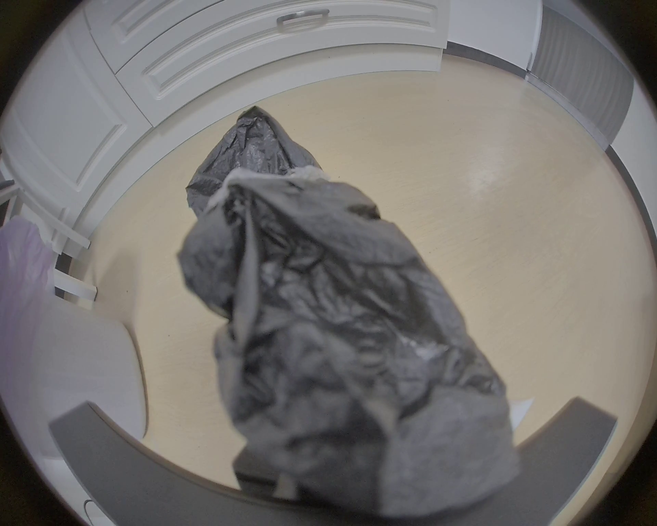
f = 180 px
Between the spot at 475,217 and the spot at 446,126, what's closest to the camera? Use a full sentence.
Between the spot at 446,126 and the spot at 475,217, the nearer to the camera turns out to be the spot at 475,217.
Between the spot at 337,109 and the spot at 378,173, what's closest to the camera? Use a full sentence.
Between the spot at 378,173 and the spot at 337,109, the nearer to the camera turns out to be the spot at 378,173.
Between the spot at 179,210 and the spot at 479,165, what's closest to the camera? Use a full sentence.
Between the spot at 479,165 and the spot at 179,210, the nearer to the camera turns out to be the spot at 479,165.
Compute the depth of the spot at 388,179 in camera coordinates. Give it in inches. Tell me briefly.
The spot at 388,179 is at a depth of 6.4 in.
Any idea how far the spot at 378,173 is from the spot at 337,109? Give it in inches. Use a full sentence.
The straight-line distance between the spot at 378,173 and the spot at 337,109 is 7.0 in.
